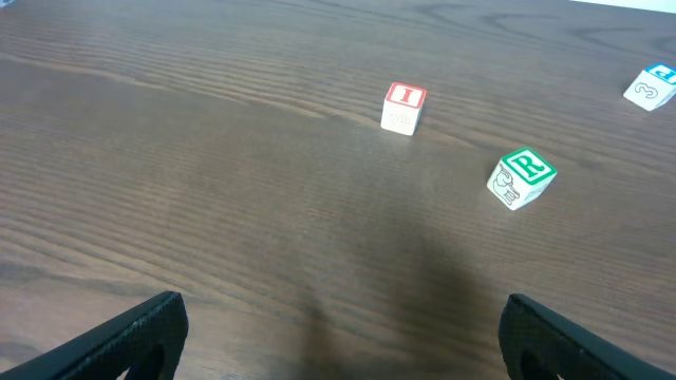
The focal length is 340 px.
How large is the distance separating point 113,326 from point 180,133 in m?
0.260

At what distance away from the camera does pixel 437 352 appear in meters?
0.196

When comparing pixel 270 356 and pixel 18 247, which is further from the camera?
pixel 18 247

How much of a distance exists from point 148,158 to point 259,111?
10.4cm

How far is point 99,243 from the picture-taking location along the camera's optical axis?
0.233 meters

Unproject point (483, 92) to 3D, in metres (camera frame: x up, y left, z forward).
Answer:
(0.100, -0.146, 0.349)

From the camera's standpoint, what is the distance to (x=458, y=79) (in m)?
0.361

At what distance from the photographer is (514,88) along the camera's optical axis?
1.165ft

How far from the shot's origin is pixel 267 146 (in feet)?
0.965

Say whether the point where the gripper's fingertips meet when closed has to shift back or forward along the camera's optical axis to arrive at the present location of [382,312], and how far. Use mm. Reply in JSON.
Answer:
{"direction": "forward", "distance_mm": 114}

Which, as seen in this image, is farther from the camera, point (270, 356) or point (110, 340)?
point (270, 356)

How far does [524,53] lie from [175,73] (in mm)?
392

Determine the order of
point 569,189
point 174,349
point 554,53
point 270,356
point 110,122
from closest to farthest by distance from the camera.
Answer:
1. point 174,349
2. point 270,356
3. point 569,189
4. point 110,122
5. point 554,53

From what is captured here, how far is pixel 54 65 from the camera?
360mm

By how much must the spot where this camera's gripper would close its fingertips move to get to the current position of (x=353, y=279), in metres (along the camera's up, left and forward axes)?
(-0.024, -0.009, 0.127)

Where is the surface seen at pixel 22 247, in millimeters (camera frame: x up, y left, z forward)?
(-39, 215, 230)

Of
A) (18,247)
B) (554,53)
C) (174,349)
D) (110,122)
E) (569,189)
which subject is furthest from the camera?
(554,53)

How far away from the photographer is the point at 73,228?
24.0cm

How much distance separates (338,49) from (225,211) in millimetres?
241

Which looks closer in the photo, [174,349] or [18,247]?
[174,349]

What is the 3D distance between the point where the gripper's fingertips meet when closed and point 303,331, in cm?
11.8

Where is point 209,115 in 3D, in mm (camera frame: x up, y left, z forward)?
(69, 121, 317)

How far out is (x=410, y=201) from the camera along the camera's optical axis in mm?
262

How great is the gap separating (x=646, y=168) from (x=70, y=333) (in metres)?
0.440

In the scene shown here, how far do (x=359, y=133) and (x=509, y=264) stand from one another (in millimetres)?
159

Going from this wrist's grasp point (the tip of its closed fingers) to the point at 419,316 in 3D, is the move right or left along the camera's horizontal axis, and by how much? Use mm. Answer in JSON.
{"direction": "right", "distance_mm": 49}

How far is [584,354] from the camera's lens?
0.210 ft
